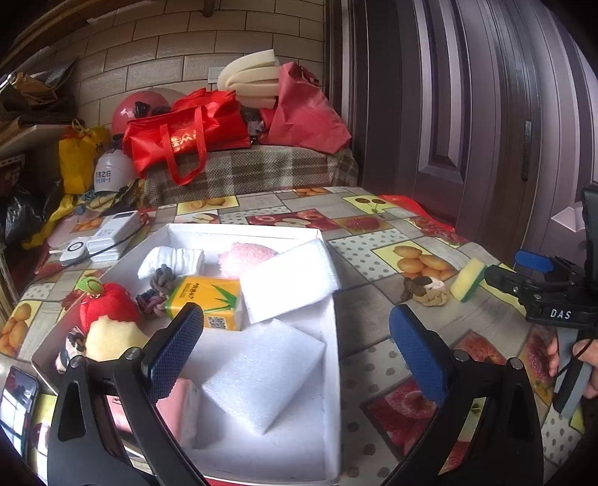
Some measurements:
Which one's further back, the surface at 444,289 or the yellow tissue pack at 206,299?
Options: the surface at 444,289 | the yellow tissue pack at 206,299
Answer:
the surface at 444,289
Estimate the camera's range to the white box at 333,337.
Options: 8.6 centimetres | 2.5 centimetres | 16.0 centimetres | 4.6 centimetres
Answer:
16.0 centimetres
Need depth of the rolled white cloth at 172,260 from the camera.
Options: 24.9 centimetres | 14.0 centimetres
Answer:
24.9 centimetres
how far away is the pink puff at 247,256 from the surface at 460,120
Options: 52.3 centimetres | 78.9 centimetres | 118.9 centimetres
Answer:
78.9 centimetres
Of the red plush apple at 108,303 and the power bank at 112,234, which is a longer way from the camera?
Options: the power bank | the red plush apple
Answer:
the power bank
